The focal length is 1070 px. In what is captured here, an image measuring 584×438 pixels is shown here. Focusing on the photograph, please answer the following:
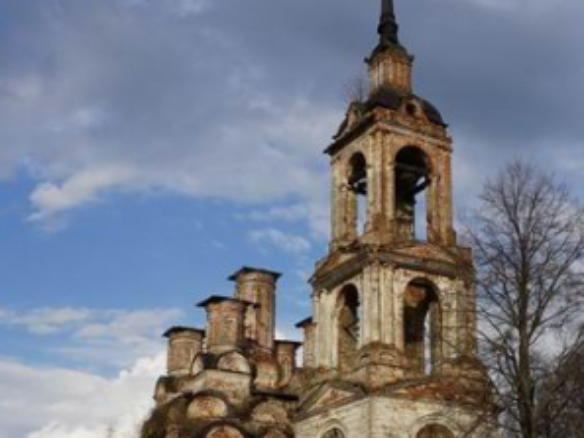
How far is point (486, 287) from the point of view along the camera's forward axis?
22.4 metres

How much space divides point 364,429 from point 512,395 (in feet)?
13.6

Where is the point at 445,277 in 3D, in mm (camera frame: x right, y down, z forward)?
(3996, 1539, 27565)

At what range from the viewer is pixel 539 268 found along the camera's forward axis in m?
22.1

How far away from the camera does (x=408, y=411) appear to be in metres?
24.5

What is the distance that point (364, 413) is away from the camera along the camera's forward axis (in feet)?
80.4

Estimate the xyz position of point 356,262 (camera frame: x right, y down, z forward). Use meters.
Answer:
(1.67, 1.12, 27.25)

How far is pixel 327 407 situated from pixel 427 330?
11.7 feet

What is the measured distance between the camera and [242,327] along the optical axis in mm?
36640

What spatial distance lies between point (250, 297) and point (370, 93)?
11.1 metres

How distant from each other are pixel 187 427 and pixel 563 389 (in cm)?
1257

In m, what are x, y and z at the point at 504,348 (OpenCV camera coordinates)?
(4.41, 2.68, 21.76)

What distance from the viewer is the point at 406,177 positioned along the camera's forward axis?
1163 inches

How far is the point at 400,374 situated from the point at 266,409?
25.2 ft

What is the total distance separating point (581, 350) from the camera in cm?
2179

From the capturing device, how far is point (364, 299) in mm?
26679

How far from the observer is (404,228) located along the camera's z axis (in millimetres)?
28440

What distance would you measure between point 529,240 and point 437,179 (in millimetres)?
6515
